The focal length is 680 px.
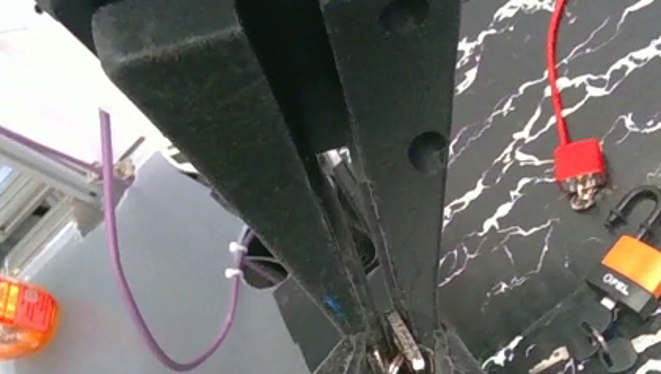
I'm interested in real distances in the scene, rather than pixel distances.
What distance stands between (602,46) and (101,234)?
63.0cm

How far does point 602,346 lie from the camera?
415 mm

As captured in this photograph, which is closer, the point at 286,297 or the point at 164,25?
the point at 164,25

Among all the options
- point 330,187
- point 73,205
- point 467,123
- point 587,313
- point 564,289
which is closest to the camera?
point 330,187

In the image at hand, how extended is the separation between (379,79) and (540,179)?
0.430 m

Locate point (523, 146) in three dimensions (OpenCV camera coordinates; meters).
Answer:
(0.155, -0.032, 0.539)

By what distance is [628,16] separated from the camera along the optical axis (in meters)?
0.530

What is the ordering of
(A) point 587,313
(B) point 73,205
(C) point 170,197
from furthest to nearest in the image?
1. (B) point 73,205
2. (C) point 170,197
3. (A) point 587,313

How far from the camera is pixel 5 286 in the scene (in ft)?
2.660

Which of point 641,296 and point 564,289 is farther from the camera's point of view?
point 564,289

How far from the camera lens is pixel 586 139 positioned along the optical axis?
50.5 cm

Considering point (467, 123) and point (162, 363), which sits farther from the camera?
point (162, 363)

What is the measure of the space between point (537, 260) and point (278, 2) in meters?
0.417

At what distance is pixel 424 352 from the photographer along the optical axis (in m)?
0.154

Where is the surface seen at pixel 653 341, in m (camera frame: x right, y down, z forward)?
(0.207, 0.098, 0.409)

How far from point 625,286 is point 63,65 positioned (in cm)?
38.1

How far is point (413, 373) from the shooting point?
0.155 m

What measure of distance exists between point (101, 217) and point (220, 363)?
0.332 meters

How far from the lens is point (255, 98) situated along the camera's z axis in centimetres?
11.2

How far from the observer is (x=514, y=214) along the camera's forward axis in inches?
20.35

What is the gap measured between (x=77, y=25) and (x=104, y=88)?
0.388 m

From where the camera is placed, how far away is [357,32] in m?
0.105

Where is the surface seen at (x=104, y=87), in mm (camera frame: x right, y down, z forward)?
(-147, -64, 476)
